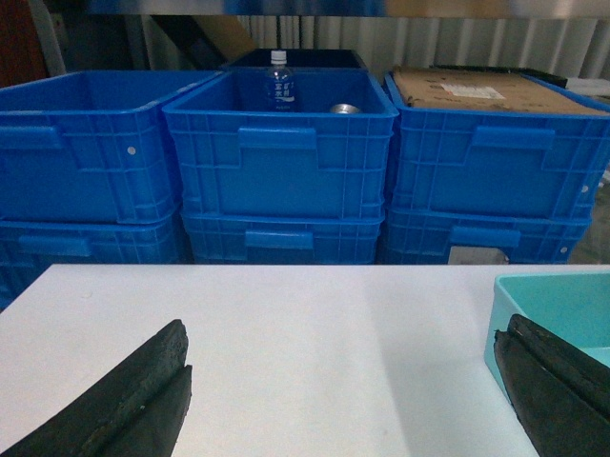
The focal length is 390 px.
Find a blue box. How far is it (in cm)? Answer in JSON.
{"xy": [312, 162], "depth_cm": 53.5}
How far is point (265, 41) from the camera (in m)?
1.783
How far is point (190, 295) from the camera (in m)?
0.508
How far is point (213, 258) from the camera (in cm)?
63.0
